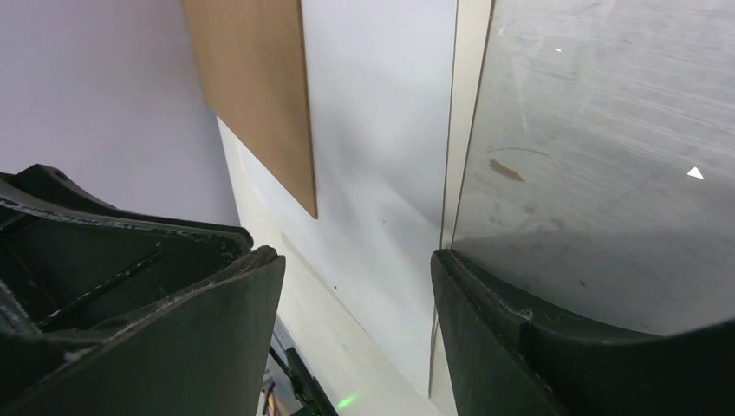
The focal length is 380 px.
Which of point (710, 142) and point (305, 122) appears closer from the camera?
point (710, 142)

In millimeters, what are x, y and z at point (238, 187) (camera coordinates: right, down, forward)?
(-160, -25, 478)

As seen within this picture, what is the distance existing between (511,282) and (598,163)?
50mm

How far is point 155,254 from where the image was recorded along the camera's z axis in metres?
0.161

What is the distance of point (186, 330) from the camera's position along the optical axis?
72 millimetres

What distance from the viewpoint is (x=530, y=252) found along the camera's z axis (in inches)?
4.46

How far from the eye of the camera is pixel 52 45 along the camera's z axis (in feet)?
1.193

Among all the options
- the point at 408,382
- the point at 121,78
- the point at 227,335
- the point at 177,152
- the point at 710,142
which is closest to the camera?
the point at 710,142

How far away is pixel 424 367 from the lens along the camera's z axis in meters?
0.195

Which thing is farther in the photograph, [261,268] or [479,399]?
[261,268]

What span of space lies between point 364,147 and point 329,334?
0.206 m

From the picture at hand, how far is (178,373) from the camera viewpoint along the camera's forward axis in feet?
0.223

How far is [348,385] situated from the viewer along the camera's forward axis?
32.5cm

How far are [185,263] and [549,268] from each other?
145 millimetres

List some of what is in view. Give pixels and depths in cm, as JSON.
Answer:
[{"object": "paler strip", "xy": [471, 87], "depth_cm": 11.3}]

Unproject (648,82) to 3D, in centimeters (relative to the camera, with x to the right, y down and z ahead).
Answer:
(5.7, -2.5, 7.5)

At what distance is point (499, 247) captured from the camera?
0.123 meters

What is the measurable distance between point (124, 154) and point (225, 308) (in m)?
0.443
